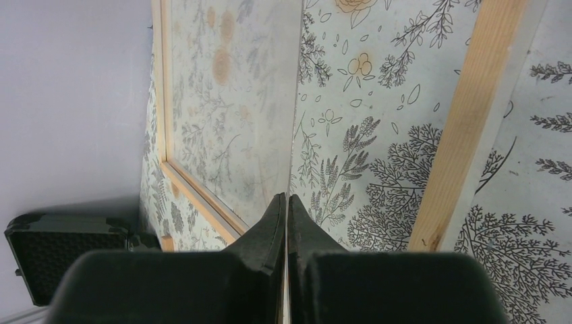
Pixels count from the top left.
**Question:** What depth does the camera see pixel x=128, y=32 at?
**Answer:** about 45.8 centimetres

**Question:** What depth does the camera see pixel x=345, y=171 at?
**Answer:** about 20.0 centimetres

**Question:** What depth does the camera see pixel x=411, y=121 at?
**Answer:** about 15.8 centimetres

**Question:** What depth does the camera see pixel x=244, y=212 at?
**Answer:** about 31.7 centimetres

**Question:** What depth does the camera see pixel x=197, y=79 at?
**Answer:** about 36.4 centimetres

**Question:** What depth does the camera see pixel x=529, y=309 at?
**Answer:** about 12.8 centimetres

